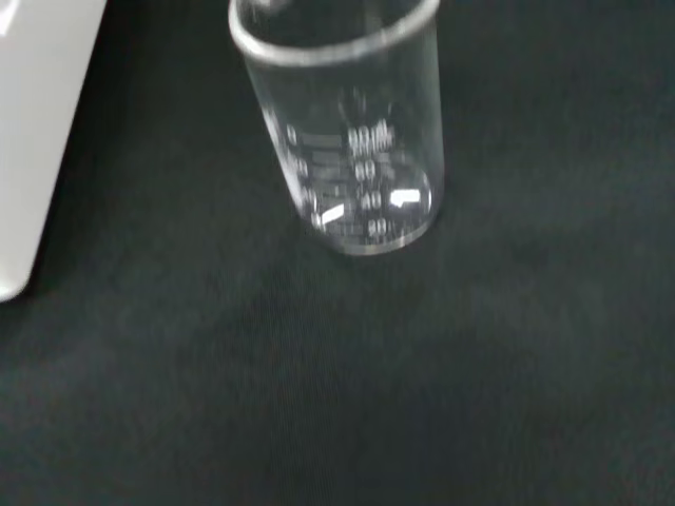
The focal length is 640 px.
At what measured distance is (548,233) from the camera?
19.5 cm

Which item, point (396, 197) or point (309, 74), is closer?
point (309, 74)

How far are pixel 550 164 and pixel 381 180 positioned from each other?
6.6cm

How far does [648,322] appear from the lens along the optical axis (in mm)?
171

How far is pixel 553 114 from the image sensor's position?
0.227 metres

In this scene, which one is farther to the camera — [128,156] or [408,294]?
[128,156]

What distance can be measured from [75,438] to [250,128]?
129mm

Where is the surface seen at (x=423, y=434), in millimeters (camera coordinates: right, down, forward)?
(21, 46, 163)

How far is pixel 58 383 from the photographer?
193mm

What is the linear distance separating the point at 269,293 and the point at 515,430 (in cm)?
8.2

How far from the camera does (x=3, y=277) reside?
202 millimetres

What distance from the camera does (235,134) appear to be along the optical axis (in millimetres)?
251

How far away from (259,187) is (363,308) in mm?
67

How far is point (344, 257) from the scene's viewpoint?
20.3cm

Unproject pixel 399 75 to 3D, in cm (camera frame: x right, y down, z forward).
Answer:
(1.4, -4.3, 15.7)

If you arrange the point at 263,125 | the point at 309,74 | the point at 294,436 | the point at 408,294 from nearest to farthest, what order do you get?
the point at 309,74 < the point at 294,436 < the point at 408,294 < the point at 263,125

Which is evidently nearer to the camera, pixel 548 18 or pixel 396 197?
pixel 396 197

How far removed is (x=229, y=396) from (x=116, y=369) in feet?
0.125

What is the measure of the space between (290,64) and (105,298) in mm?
107

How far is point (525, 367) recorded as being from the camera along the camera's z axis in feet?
0.554

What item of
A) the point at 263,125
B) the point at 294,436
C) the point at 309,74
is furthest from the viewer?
the point at 263,125

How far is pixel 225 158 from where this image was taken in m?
0.243

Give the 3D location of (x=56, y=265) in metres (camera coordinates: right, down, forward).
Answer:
(-0.098, 0.004, 0.224)
